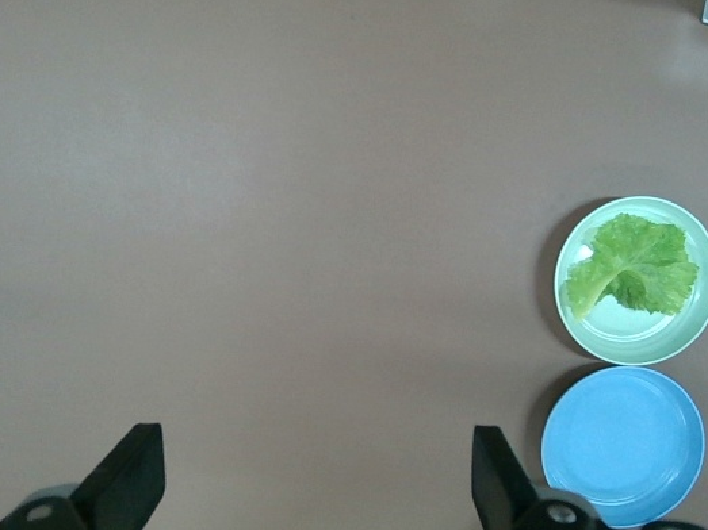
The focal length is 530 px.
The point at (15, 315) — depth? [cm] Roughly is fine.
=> 61 cm
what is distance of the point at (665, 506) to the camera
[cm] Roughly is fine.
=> 64 cm
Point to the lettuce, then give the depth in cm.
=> (630, 267), 61 cm
